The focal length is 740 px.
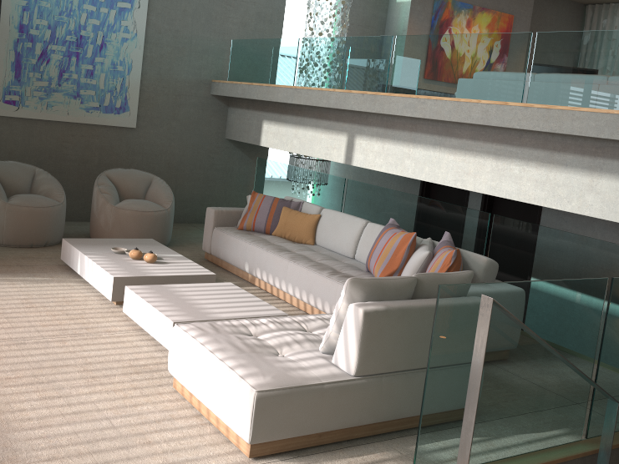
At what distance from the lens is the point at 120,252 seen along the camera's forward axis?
658 cm

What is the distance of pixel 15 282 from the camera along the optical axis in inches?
244

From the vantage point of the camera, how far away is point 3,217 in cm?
731

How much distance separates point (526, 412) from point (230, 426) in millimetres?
1612

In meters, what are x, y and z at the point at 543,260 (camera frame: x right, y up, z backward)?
(2.00, -0.24, -6.38)

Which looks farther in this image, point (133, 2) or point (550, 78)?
point (133, 2)

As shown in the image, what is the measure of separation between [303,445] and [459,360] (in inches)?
35.7

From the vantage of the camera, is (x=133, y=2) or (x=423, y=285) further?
(x=133, y=2)

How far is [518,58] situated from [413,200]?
2236 millimetres

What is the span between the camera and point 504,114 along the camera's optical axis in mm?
5699

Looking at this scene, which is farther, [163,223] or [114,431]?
[163,223]

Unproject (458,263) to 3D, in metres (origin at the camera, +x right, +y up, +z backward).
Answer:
(1.09, -0.23, -5.45)

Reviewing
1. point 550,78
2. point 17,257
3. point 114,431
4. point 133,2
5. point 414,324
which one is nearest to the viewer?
point 114,431

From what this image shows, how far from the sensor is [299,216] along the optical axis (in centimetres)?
750

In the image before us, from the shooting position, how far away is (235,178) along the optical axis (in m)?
10.3

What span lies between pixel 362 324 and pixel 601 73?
9.12 ft

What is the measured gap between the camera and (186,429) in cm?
392

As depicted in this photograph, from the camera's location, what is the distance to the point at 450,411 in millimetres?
3743

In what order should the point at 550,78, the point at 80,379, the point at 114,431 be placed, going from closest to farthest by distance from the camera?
the point at 114,431 < the point at 80,379 < the point at 550,78

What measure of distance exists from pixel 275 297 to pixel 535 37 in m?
8.72

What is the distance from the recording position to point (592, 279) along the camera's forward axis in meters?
4.20

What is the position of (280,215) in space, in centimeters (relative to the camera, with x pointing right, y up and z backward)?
(-30, 17, -762)

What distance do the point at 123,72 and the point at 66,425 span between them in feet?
20.2
